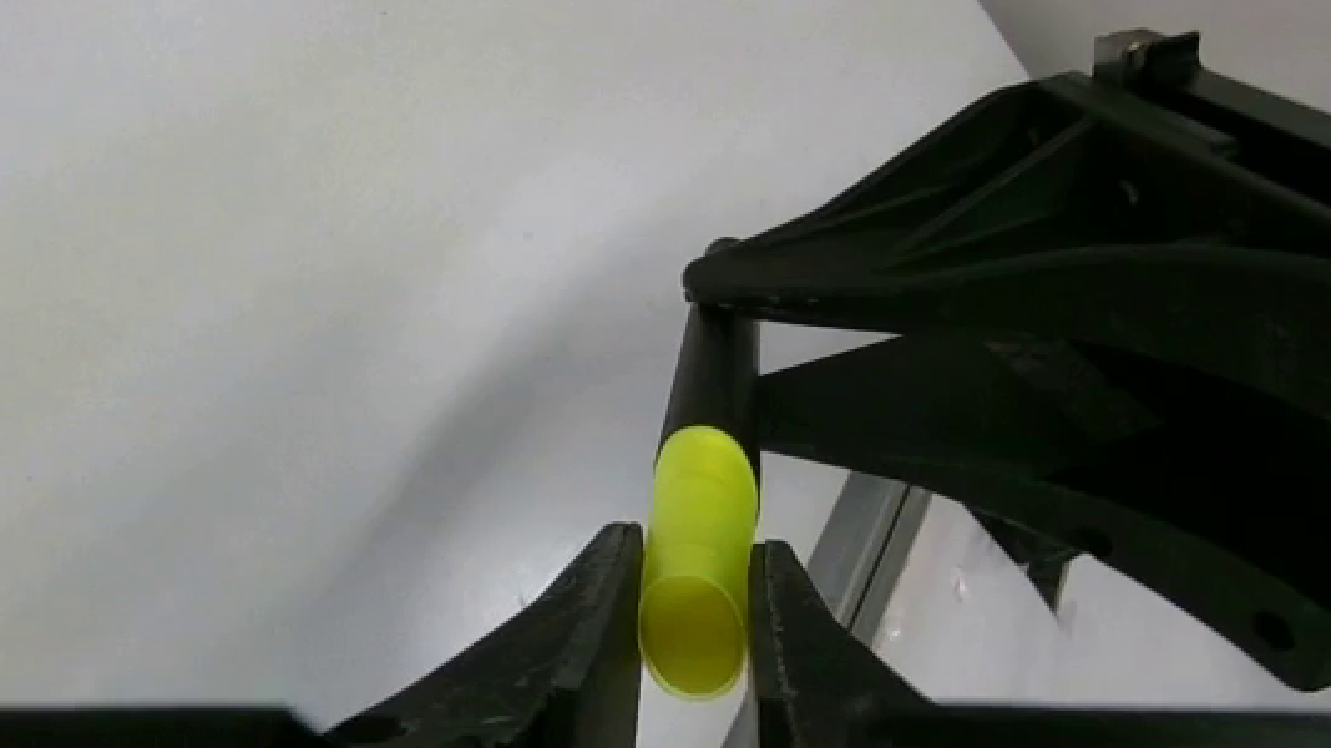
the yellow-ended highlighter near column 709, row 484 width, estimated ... 1.6 cm.
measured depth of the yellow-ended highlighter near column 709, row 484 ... 14.4 cm.
